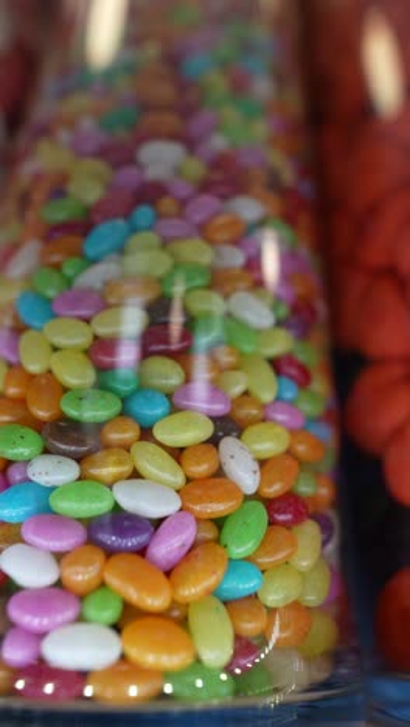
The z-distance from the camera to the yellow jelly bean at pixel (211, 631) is thirty-five centimetres.
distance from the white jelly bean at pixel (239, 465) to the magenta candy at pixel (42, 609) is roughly six centimetres
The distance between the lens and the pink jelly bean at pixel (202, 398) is thirty-nine centimetres.
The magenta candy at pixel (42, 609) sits thirty-five centimetres from the camera.
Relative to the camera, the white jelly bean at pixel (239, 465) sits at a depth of thirty-eight centimetres.
